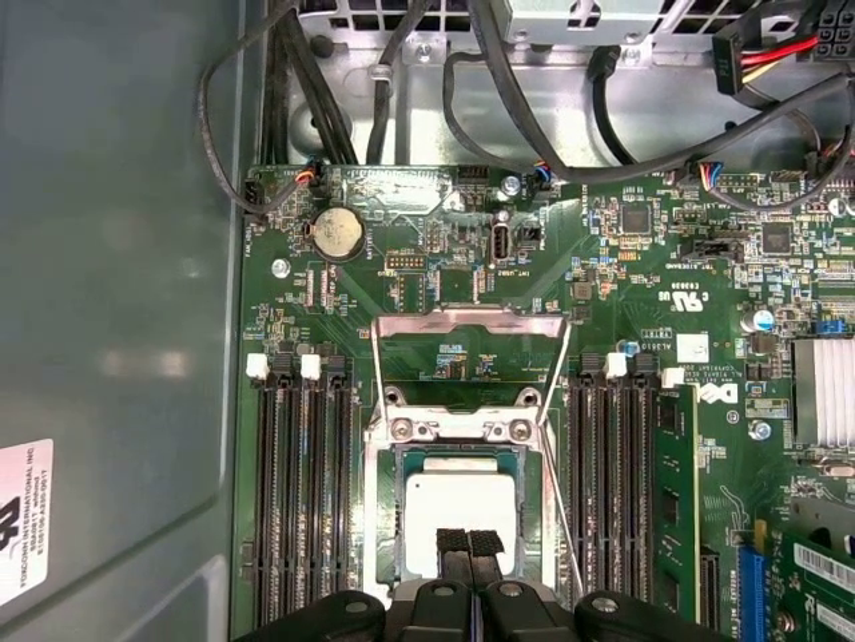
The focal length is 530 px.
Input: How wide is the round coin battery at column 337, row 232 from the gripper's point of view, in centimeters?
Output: 2.4 centimeters
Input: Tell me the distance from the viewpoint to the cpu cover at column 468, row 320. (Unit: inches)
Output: 8.2 inches
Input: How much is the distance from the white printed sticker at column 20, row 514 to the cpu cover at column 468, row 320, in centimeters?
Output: 14.9 centimeters
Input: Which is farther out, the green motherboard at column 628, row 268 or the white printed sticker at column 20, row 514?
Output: the green motherboard
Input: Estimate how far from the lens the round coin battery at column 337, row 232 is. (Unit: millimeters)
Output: 213 millimeters
